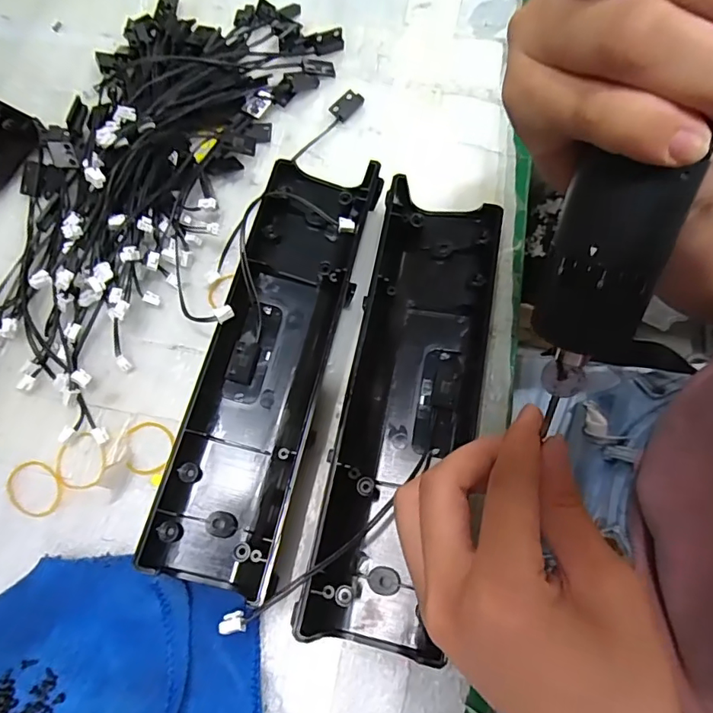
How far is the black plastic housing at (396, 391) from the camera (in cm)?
27.0
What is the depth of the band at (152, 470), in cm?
27.9
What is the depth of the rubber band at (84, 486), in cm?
27.6
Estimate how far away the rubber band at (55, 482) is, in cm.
27.0
